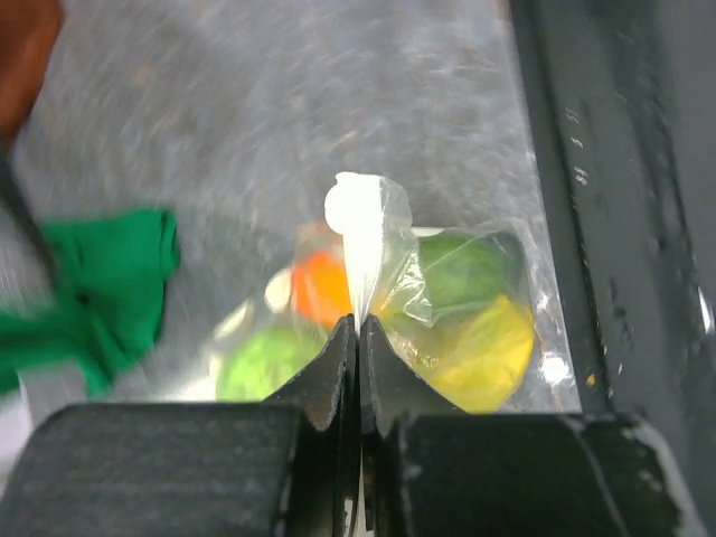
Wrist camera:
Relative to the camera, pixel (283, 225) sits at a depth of 16.0 in.
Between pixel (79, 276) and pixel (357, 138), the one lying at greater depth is pixel (79, 276).
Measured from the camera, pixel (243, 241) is 16.8 in away.
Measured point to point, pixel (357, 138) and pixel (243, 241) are 5.9 in apart.
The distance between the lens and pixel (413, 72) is 13.6 in.
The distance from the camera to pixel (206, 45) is 17.0 in.
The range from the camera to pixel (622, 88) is 11.2 in.
